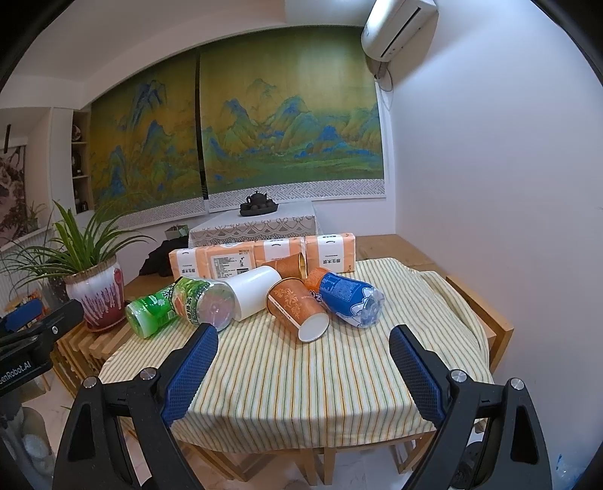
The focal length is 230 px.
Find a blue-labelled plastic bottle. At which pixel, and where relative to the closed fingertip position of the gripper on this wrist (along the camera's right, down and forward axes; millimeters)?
(349,298), offset (65, 17, 194)

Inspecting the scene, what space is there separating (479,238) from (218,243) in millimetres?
1318

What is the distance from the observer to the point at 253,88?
4.830ft

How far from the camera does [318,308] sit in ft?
1.029

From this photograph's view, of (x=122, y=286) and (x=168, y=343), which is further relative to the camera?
(x=122, y=286)

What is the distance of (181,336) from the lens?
0.341 m

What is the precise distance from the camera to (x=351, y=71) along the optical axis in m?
1.412

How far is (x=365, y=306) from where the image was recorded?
0.309 meters

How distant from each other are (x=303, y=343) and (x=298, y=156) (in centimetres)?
166.7

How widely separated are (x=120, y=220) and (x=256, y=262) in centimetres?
223.9

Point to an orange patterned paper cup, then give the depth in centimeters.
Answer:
(298, 309), 31.0 centimeters

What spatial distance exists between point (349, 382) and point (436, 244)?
1.272 meters

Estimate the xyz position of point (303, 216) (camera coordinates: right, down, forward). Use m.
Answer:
(0.005, -0.225, 1.172)

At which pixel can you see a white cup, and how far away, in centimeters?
(254, 292), 37.1 centimeters

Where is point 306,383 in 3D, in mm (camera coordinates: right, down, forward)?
(4, 146, 249)

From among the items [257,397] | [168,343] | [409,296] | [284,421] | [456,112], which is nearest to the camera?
[284,421]

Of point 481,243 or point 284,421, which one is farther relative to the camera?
point 481,243

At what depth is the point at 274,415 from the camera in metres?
0.206

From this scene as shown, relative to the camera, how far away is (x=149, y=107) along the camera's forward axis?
144.0 cm

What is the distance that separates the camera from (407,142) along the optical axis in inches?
54.48
